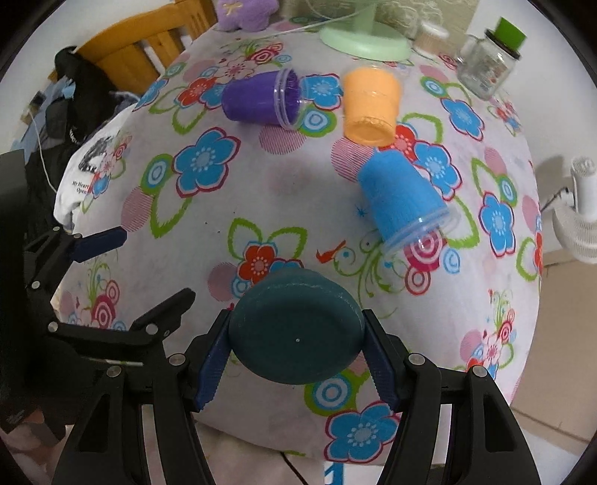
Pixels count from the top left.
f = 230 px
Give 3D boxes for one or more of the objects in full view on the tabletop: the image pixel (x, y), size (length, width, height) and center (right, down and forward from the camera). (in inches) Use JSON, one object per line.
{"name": "blue plastic cup", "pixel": [405, 207], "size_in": [3.2, 1.9, 2.8], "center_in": [3.2, -1.4, 7.2]}
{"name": "orange plastic cup", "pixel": [372, 94], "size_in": [2.9, 2.4, 2.7], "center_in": [2.9, -5.7, 8.2]}
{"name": "purple plastic cup", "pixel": [272, 97], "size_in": [3.3, 3.0, 2.8], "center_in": [-1.5, -6.4, 8.5]}

